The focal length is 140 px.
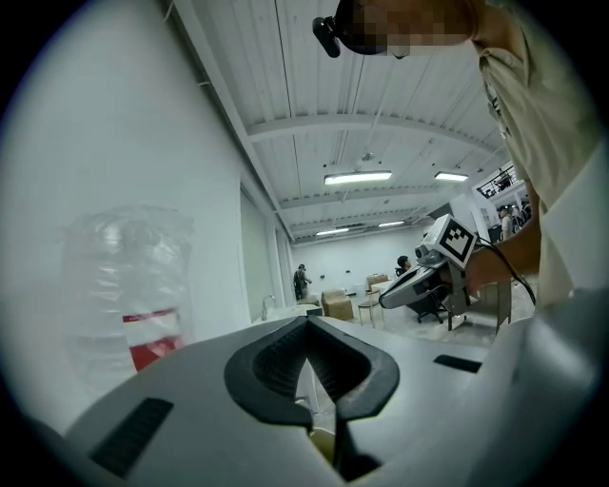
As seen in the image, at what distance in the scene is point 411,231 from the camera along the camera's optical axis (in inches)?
162.90

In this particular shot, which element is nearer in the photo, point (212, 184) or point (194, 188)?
point (194, 188)

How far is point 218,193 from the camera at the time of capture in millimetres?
1061

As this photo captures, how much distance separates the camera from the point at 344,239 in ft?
13.967

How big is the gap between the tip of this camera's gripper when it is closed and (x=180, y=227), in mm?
831

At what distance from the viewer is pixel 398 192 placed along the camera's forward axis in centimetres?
305.9

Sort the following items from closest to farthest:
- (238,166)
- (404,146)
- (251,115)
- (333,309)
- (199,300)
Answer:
(199,300) → (251,115) → (238,166) → (404,146) → (333,309)

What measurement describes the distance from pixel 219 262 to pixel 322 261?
344.4cm

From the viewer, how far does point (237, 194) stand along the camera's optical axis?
1462mm

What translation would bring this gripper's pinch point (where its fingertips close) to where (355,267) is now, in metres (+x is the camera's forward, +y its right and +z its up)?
(3.982, 1.484, -0.626)

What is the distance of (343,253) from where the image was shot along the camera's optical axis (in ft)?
13.719

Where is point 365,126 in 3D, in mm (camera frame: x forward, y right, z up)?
(1398, 751, 1460)

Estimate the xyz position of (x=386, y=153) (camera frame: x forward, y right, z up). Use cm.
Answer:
(207.6, 143.9, 161.2)

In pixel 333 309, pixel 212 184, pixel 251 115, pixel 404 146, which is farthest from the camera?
pixel 333 309

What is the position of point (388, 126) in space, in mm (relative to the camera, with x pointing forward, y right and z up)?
(1380, 1081, 1541)

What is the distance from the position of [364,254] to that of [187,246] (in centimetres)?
427.3

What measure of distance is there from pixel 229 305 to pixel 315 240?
3.512m

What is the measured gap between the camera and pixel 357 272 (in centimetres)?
406.6

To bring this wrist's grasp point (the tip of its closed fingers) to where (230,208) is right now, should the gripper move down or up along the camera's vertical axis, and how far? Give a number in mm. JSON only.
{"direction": "up", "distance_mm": 399}

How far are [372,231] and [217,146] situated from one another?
14.294 feet

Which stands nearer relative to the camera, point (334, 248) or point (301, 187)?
point (301, 187)

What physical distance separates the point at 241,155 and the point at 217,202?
1.156 m

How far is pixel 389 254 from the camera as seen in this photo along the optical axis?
4.113 meters

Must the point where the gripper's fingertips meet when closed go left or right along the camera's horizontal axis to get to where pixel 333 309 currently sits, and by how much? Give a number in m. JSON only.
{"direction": "right", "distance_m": 0.674}

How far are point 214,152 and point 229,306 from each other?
1.300 meters

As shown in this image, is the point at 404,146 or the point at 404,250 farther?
the point at 404,250

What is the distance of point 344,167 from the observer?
2.360 metres
